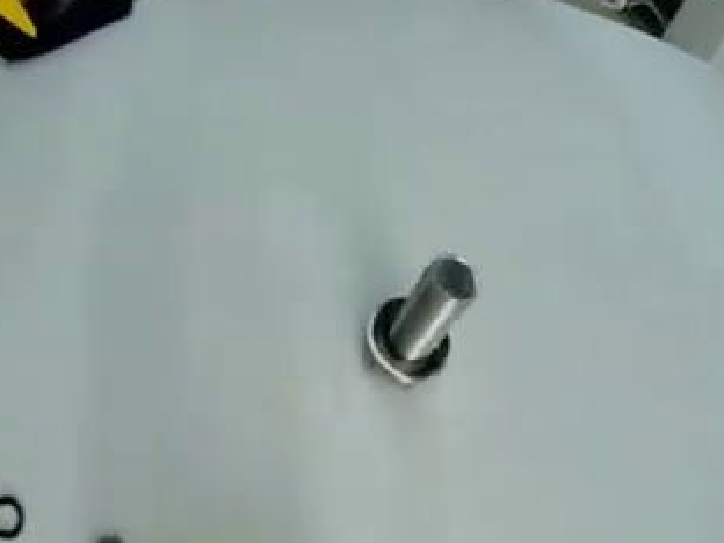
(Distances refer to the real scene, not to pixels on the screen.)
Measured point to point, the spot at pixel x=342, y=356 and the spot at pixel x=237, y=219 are 8.4 cm apart.
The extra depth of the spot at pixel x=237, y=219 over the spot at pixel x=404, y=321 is 5.1 cm.
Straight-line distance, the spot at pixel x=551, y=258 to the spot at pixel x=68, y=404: 25.6 cm.
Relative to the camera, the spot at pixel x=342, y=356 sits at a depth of 20.9 cm.
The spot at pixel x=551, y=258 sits 26.8 cm from the camera.
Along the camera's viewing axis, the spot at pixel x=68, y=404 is 17.1 cm out.
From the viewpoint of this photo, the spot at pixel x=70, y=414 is 16.9 cm away.
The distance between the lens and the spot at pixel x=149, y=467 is 16.6 cm.
